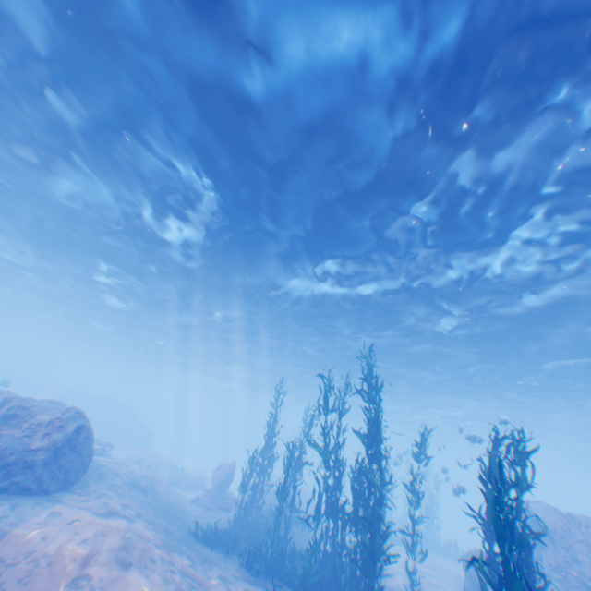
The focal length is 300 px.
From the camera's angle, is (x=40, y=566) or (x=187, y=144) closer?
(x=40, y=566)

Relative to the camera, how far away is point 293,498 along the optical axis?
13.0 metres

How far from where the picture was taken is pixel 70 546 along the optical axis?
23.7 feet

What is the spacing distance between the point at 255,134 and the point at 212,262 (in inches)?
357

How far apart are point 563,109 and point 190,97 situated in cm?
1058

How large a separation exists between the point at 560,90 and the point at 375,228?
6.52 m

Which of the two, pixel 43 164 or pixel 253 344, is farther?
pixel 253 344

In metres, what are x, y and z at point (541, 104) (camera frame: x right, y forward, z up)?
(6.39, 7.67, 4.95)

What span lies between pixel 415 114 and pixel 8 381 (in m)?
27.6

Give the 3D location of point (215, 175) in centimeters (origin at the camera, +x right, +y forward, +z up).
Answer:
(-324, 1198, 485)

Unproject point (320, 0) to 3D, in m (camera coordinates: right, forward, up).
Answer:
(0.59, 6.88, 6.87)

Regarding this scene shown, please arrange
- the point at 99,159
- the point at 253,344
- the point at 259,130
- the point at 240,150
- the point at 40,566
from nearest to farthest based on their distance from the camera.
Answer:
the point at 40,566
the point at 259,130
the point at 240,150
the point at 99,159
the point at 253,344

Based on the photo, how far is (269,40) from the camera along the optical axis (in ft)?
25.4

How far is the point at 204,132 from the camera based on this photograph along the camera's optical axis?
34.2ft

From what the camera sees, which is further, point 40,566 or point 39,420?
point 39,420

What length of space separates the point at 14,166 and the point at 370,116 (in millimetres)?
16582

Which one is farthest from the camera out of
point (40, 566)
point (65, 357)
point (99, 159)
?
point (65, 357)

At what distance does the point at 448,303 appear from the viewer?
16.0m

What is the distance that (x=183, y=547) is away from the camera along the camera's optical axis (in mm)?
10000

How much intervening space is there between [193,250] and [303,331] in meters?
10.6

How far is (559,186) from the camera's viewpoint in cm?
936

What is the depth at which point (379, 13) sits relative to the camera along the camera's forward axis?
22.5ft

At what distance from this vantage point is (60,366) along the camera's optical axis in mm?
75125
